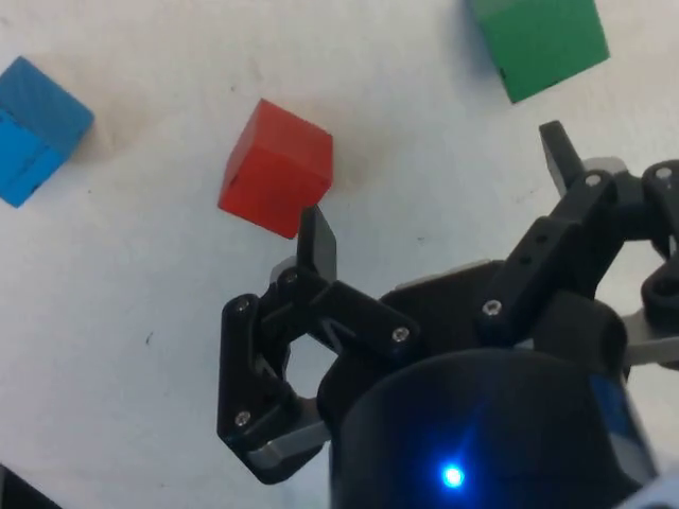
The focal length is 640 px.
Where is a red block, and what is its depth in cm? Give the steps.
Pixel: (279, 168)
Endpoints: (254, 223), (305, 121)
Size in the image = sqrt((305 - 254)^2 + (223 - 121)^2) = 114 px
Actual size: about 6.7 cm
Depth = focal length * actual size / size in the image = 640 * 6.7 / 114 = 37.6 cm
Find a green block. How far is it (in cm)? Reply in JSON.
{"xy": [539, 41], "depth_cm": 30.1}
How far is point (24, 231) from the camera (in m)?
0.435
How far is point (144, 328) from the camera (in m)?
0.498
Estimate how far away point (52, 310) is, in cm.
48.4
